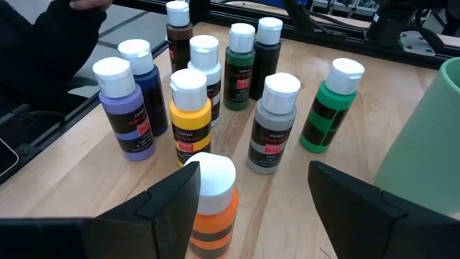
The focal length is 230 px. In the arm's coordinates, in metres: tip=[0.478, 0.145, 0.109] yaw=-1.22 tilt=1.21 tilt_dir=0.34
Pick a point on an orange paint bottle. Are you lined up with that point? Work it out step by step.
Orange paint bottle: at (212, 205)
Spot straight below the gripper: (239, 257)
Gap right in the image ≈ -0.019 m
Gap up in the image ≈ -0.007 m, ignoring height (the point only appears above the landing spot because of the viewpoint)
Image right, in the arm's axes = (cos(yaw), sin(yaw)) = (cos(-1.22), sin(-1.22)) = (0.344, -0.939)
Image up, in the arm's axes = (-sin(yaw), cos(yaw)) = (0.939, 0.344)
Move = gap right · image right + gap up · image up = -0.019 · (0.344, -0.939) + (-0.007) · (0.939, 0.344) = (-0.013, 0.015) m
Goal = tip + move = (0.478, 0.145) + (-0.013, 0.015) = (0.465, 0.160) m
Length of the move = √((-0.013)² + 0.015²) = 0.01985 m
Lined up (within 0.02 m)? 0.01985 < 0.02, so yes
